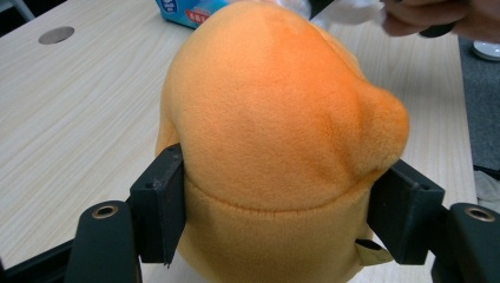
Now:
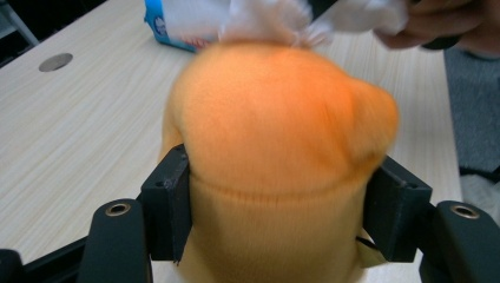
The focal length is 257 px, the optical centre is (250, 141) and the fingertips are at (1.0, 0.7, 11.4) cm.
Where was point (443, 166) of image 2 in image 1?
[457, 157]
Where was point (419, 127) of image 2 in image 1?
[432, 116]
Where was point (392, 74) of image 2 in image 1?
[405, 61]
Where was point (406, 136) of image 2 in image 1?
[419, 123]
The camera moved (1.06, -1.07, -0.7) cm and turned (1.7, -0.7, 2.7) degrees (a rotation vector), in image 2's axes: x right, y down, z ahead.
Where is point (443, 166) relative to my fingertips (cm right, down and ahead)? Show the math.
Match in image 1: (457, 157)
Lens distortion: small
Without the rotation = (457, 157) rotated by (-1.7, 0.7, -2.7) degrees = (463, 155)
Shift in x = 463 - 443 = 20 px
Pixels from centre = 463 - 250 = 213 px
Depth = (focal length * move right - pixels from centre * move ahead) / shift = (257 * 1.06 - 213 * (-0.7)) / 20 = (272.42 - (-149.1)) / 20 = 421.52 / 20 = 21.1 cm
Right of the camera: about 16.1 cm
Down from the camera: about 2.1 cm
From the fingertips = (right, down, depth) - fingertips = (16.1, 2.1, 21.1) - (1.0, 0.7, 11.4) = (15.1, 1.4, 9.7) cm
If I closed now, would that point be between the fingertips? no
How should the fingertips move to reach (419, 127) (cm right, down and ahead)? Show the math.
Match in image 1: (432, 116)
Lens distortion: small, but the parallax is too slight for a reliable depth
Depth by eye: about 23.2 cm
Right of the camera = (x - centre x) * depth / focal length = (419 - 250) * 23.2 / 257 = 15.3 cm
Down from the camera = (y - centre y) * depth / focal length = (127 - 141) * 23.2 / 257 = -1.3 cm
From the fingertips = (right, down, depth) - fingertips = (15.3, -1.3, 23.2) - (1.0, 0.7, 11.4) = (14.3, -2.0, 11.8) cm
If I closed now, would that point be between the fingertips? no
